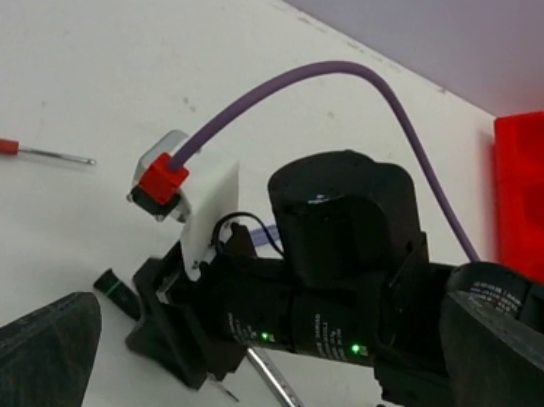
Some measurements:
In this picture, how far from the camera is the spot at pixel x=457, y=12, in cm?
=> 73.3 cm
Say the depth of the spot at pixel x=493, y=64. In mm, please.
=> 792 mm
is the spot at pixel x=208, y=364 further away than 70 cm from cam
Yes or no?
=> No
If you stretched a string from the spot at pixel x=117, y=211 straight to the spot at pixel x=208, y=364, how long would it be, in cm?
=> 17.9 cm
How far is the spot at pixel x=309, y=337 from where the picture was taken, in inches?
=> 12.3 in
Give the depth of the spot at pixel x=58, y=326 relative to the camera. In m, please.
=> 0.125 m
